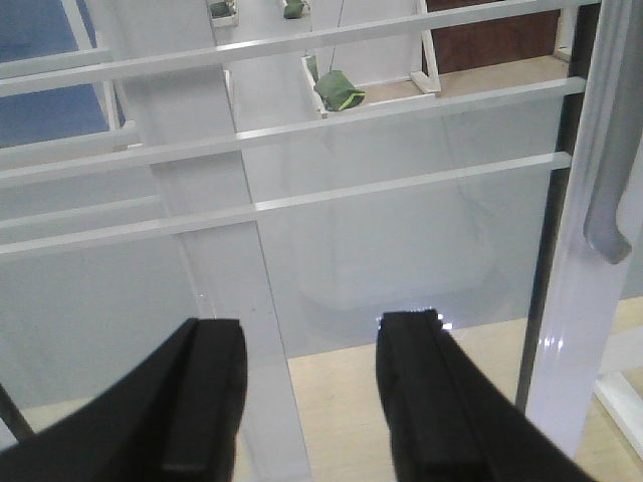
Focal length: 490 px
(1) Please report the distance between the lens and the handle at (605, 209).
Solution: 485 mm
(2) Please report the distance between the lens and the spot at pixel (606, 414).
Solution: 1011 mm
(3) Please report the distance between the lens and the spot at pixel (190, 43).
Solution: 387 mm
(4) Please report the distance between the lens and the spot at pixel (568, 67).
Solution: 408 mm
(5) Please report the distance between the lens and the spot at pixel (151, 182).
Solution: 423 mm
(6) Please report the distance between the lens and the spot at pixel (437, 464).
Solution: 71 mm
